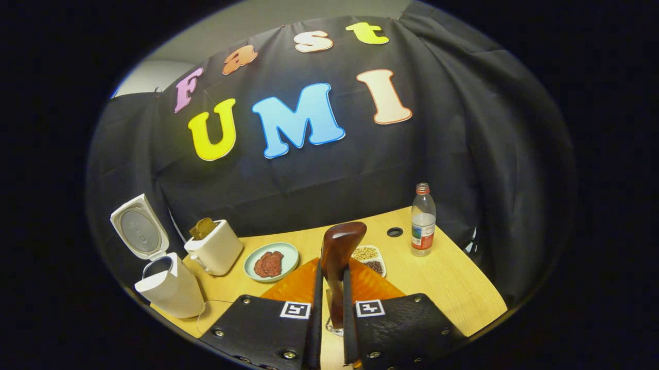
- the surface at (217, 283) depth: 0.393 m.
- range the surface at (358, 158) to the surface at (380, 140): 0.130 m.
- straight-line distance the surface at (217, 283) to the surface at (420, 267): 0.667 m.
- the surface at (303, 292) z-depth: 0.083 m.
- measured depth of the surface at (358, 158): 0.679 m.
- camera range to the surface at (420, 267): 0.324 m.
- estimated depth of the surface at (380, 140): 0.644 m.
